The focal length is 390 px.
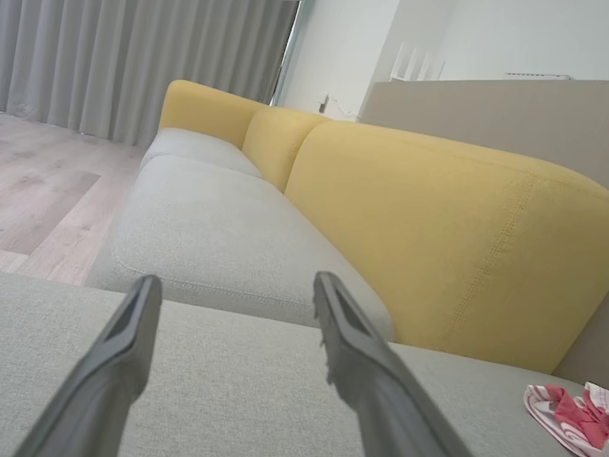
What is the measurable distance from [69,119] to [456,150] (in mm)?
3497

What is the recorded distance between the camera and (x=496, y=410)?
458 mm

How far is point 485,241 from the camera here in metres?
0.712

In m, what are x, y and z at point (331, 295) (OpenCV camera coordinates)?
(0.006, 0.016, 0.095)

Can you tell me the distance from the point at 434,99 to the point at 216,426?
1.456 metres

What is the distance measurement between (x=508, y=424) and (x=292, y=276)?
38.5 cm

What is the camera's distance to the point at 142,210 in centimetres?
79.7

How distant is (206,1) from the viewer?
11.077ft

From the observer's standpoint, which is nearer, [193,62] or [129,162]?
[129,162]

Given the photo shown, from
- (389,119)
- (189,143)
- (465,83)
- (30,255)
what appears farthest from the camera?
(189,143)

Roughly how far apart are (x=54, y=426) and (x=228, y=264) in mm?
617

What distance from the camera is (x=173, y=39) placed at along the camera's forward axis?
337.7cm

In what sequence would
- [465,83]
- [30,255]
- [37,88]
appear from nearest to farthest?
[30,255] < [465,83] < [37,88]

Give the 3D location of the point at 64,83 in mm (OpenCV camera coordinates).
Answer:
(-2111, -1304, 3173)

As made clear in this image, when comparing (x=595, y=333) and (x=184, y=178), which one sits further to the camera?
(x=184, y=178)

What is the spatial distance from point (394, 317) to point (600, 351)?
0.376 meters

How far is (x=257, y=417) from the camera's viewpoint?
0.308 m

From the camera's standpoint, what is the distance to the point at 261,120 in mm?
2507

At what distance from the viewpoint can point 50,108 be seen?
10.424 feet

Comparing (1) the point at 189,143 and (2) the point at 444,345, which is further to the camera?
(1) the point at 189,143

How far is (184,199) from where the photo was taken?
3.010 ft

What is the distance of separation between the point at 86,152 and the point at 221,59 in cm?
157.2

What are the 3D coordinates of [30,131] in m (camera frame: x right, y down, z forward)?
(-2.117, -0.769, 2.720)
